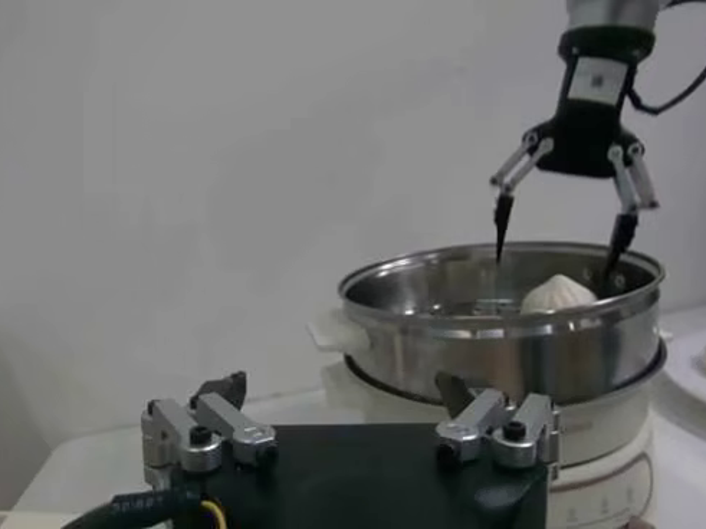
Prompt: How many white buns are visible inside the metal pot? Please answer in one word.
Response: One

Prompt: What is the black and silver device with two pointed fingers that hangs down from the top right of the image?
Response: It is a robotic gripper at the end of a robot arm.

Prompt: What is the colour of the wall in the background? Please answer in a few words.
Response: Plain greyish white

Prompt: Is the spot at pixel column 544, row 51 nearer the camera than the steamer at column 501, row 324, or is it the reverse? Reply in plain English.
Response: Going with the steamer at column 501, row 324.

